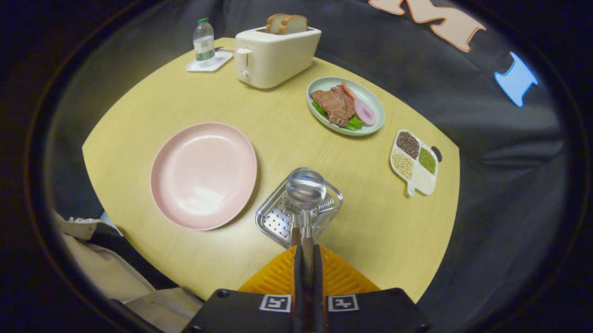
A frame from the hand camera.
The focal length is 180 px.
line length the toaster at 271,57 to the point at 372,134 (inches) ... 12
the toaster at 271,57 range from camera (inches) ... 12
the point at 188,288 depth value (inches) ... 8
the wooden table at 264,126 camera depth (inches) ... 14
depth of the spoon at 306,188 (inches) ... 7
